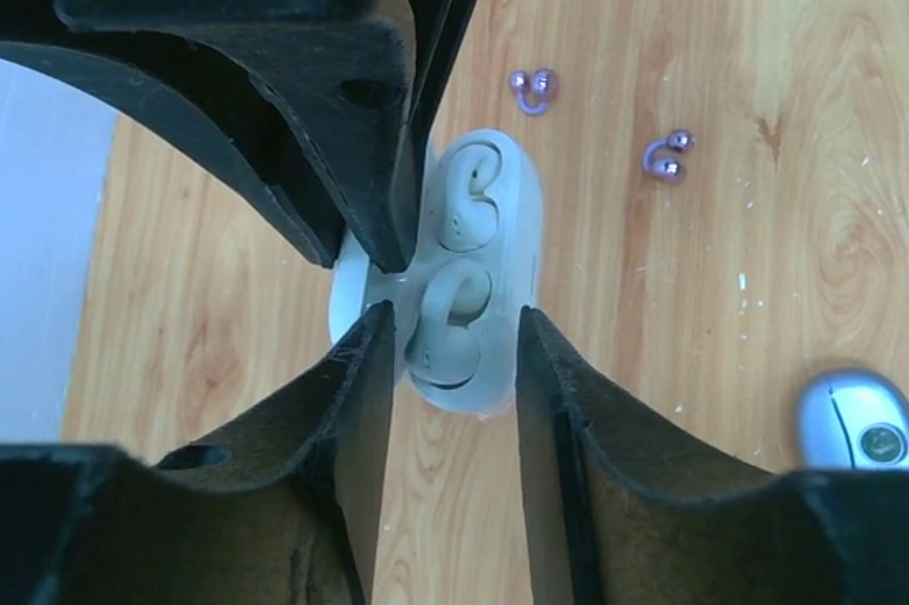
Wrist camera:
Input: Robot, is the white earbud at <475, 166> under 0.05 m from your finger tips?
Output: yes
